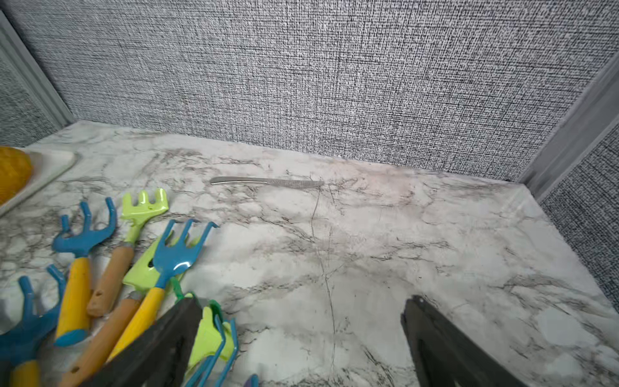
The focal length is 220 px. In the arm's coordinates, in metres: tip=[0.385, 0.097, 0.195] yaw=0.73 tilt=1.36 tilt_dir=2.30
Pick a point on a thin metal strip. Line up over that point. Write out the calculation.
Thin metal strip: at (268, 181)
Where the gripper would land: below the image
Offset right in the image ~ -0.071 m
Offset up in the image ~ 0.312 m
Image right, in the arm's axes = (cos(yaw), sin(yaw)) = (cos(0.73), sin(0.73)) = (0.745, 0.667)
Image up, in the arm's axes = (-sin(yaw), cos(yaw)) = (-0.667, 0.745)
Move = offset right * image right + offset up * image up = -0.071 * (0.745, 0.667) + 0.312 * (-0.667, 0.745) = (-0.261, 0.185) m
Goal = tip + move = (0.385, 0.097) + (-0.261, 0.185) = (0.124, 0.282) m
Length of the move = sqrt((-0.261)**2 + 0.185**2) = 0.320 m
Lined up already (within 0.02 m)? 0.320 >= 0.02, so no
